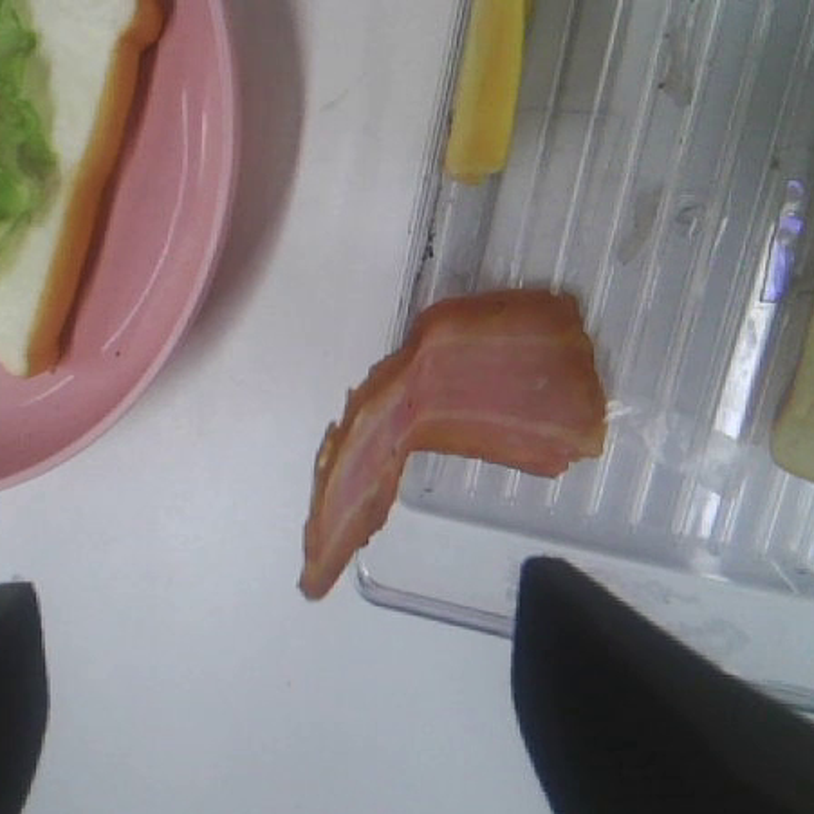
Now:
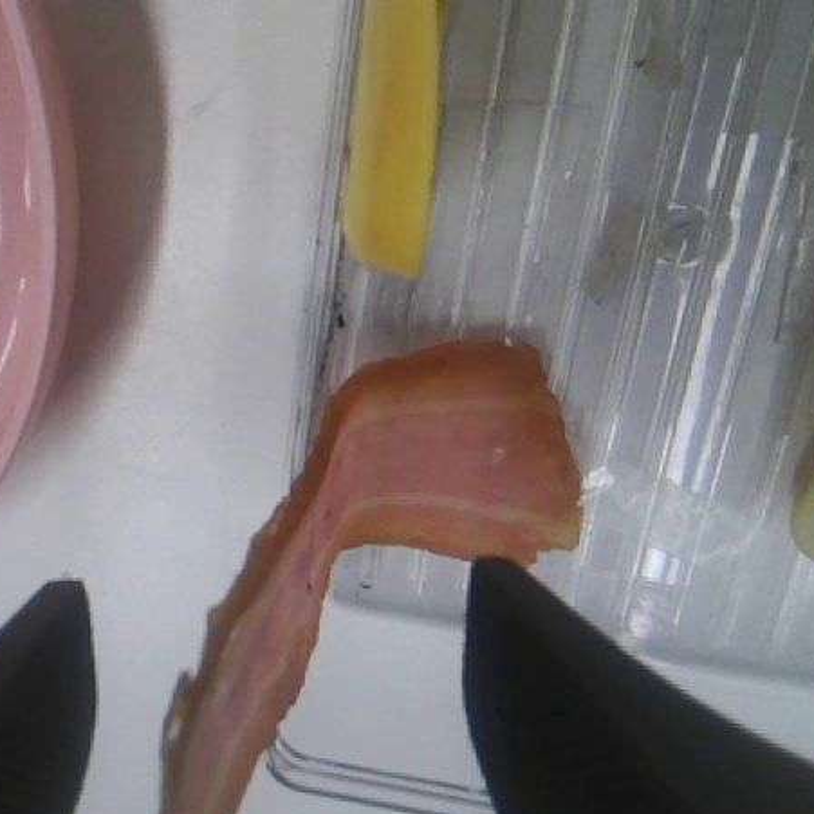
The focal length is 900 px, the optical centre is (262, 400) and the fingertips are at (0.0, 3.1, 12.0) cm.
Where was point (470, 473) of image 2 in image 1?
[518, 396]
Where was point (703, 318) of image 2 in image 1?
[703, 282]
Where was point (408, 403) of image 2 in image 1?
[474, 334]
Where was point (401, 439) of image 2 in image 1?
[466, 364]
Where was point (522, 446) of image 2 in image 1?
[560, 376]
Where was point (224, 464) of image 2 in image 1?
[323, 385]
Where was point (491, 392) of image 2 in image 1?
[538, 331]
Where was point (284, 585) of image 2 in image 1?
[383, 423]
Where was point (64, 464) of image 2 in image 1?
[194, 380]
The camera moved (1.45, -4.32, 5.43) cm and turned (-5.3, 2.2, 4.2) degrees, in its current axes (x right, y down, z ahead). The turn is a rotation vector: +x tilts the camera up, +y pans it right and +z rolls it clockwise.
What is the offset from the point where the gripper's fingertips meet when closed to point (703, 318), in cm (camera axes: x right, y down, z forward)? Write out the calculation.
Match in image 1: (703, 282)
Lens distortion: small
With the camera's turn undone = (703, 282) rotated by (5.3, -2.2, -4.2) degrees = (656, 168)
Disparity in y = 168 - 318 = -150 px
Pixels from centre = 168 - 400 = -232 px
Depth = (focal length × move down - pixels from centre × move ahead) / disparity = (900 × (-4.32) - (-232) × 5.43) / (-150) = (-3888 - (-1259.76)) / (-150) = -2628.24 / (-150) = 17.5 cm
Right of the camera = (x - centre x) × depth / focal length = (703 - 262) × 17.5 / 900 = 8.6 cm
Down from the camera = (y - centre y) × depth / focal length = (318 - 400) × 17.5 / 900 = -1.6 cm
From the fingertips = (right, down, depth) - fingertips = (8.6, -1.6, 17.5) - (0.0, 3.1, 12.0) = (8.6, -4.7, 5.5) cm
Between the fingers? no
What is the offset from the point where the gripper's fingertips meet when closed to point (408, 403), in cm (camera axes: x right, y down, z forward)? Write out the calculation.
Match in image 1: (474, 334)
Lens distortion: small
With the camera's turn undone = (474, 334) rotated by (5.3, -2.2, -4.2) degrees = (432, 236)
Disparity in y = 236 - 403 = -167 px
Pixels from centre = 236 - 400 = -164 px
Depth = (focal length × move down - pixels from centre × move ahead) / disparity = (900 × (-4.32) - (-164) × 5.43) / (-167) = (-3888 - (-890.52)) / (-167) = -2997.48 / (-167) = 17.9 cm
Right of the camera = (x - centre x) × depth / focal length = (408 - 262) × 17.9 / 900 = 2.9 cm
Down from the camera = (y - centre y) × depth / focal length = (403 - 400) × 17.9 / 900 = 0.1 cm
From the fingertips = (right, down, depth) - fingertips = (2.9, 0.1, 17.9) - (0.0, 3.1, 12.0) = (2.9, -3.0, 5.9) cm
Between the fingers? no
